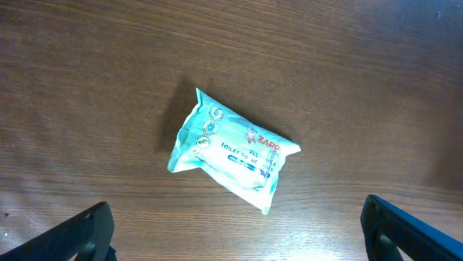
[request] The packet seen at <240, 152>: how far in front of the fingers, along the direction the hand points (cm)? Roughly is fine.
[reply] 12 cm more.
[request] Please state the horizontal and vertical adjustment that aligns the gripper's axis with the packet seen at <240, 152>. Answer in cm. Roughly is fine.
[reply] Shift 1 cm to the right and 4 cm down.
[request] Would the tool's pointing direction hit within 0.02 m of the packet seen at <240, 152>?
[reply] no
